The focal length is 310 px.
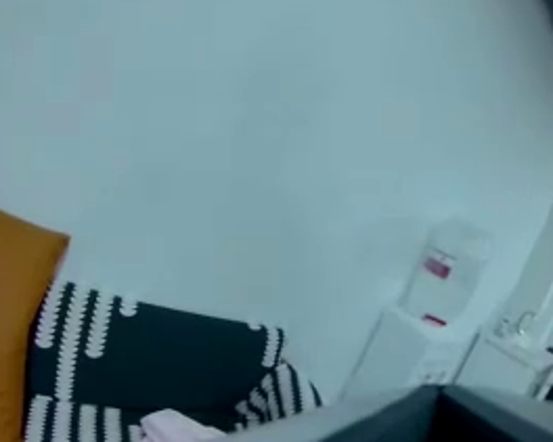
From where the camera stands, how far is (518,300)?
6.759ft

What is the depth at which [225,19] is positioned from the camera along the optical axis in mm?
965

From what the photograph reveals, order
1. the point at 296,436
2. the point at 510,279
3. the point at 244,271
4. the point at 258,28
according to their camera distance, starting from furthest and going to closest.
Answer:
the point at 510,279
the point at 244,271
the point at 258,28
the point at 296,436

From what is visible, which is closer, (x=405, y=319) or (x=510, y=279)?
(x=405, y=319)

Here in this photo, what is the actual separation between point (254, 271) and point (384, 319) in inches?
28.26

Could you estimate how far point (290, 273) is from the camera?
1.271 metres

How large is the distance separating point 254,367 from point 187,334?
300mm

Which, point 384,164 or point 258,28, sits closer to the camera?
point 258,28

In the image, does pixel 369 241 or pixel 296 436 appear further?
pixel 369 241

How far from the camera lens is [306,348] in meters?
1.380

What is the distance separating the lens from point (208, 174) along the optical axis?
1083mm

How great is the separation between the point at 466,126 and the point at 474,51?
0.412m

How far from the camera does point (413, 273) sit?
4.859 ft

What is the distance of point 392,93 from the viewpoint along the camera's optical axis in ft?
4.006

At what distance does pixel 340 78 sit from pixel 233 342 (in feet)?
3.481

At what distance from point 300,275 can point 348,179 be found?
434 millimetres

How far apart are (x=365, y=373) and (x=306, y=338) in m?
0.426

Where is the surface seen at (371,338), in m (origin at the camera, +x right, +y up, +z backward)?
(0.450, -0.606, -1.512)

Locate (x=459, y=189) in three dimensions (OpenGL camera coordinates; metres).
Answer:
(0.959, 0.185, -1.495)

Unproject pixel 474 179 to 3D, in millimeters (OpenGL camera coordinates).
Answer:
(1074, 256, -1515)

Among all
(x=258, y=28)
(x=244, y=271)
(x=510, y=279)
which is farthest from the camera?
(x=510, y=279)

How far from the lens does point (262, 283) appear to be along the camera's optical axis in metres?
1.243

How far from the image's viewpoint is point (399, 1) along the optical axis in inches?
43.83
